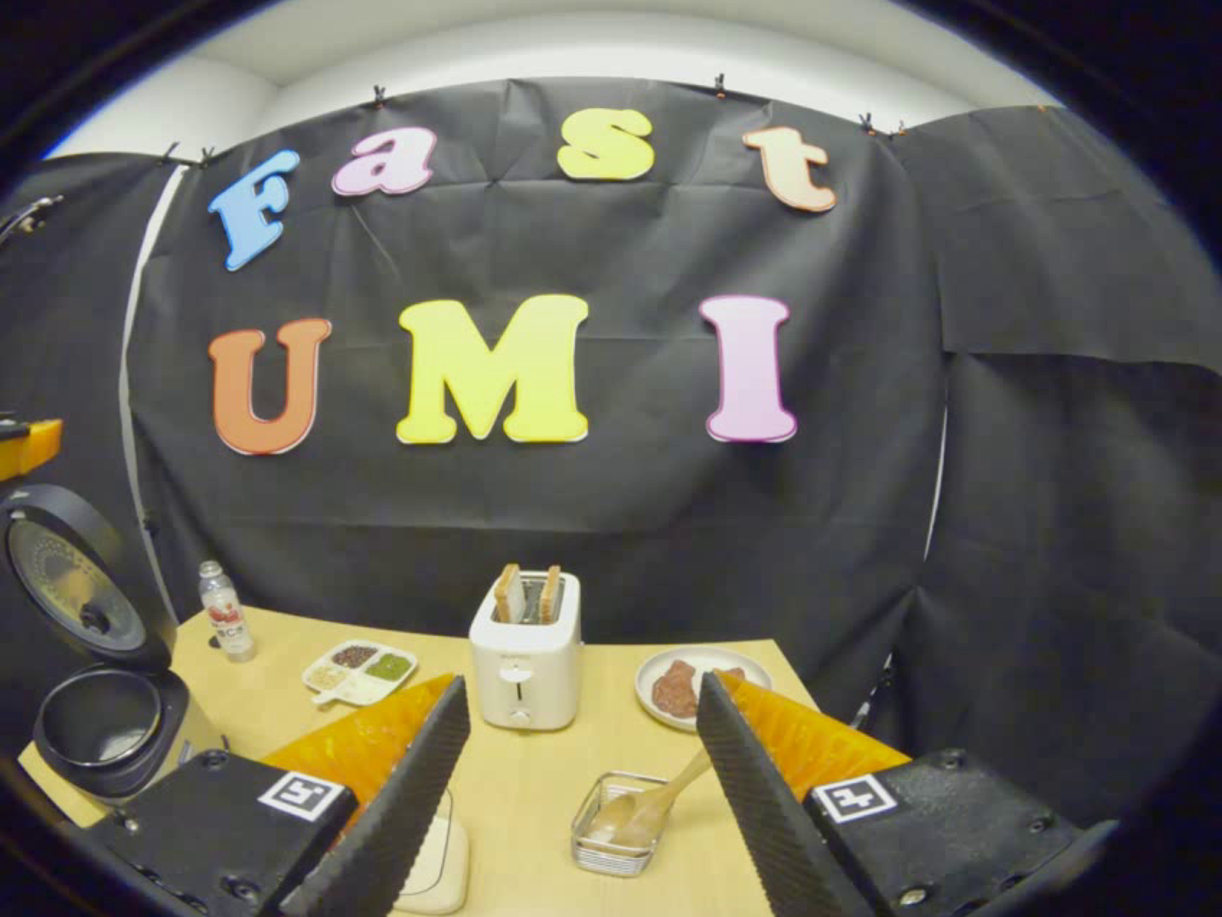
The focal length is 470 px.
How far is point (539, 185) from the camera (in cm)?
70.9
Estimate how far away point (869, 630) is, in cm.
85.6
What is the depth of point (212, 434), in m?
0.708
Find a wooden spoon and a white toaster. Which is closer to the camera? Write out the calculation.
Wooden spoon: at (630, 819), depth ≈ 29.7 cm
White toaster: at (528, 653), depth ≈ 49.7 cm
Depths: 29.7 < 49.7
Answer: wooden spoon
